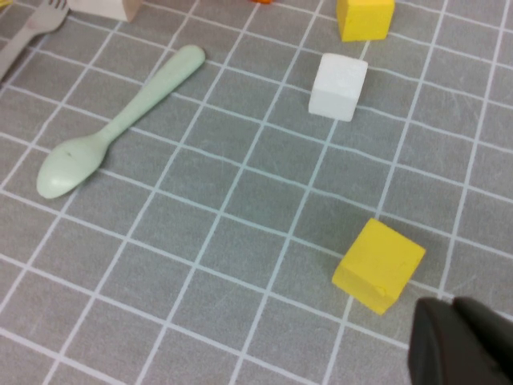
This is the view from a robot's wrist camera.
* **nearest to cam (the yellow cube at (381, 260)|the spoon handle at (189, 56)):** the yellow cube
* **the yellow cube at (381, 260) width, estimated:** 34 millimetres
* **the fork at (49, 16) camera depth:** 394 millimetres
